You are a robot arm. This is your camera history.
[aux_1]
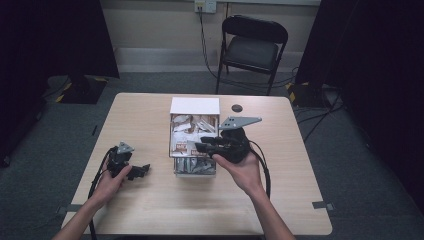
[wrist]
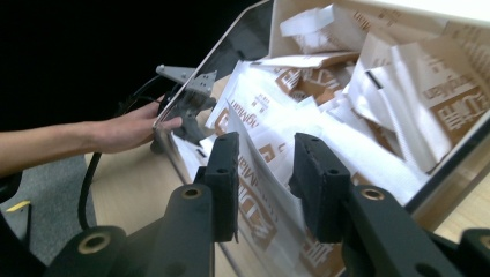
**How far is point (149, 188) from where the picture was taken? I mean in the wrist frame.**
Roughly 38.4 centimetres

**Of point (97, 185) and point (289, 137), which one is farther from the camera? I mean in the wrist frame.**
Point (97, 185)

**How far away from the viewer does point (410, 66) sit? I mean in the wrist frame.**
Roughly 10.8 centimetres

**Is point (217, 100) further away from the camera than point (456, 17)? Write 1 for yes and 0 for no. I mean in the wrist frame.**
1

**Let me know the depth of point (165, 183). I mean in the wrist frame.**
Roughly 38.5 centimetres

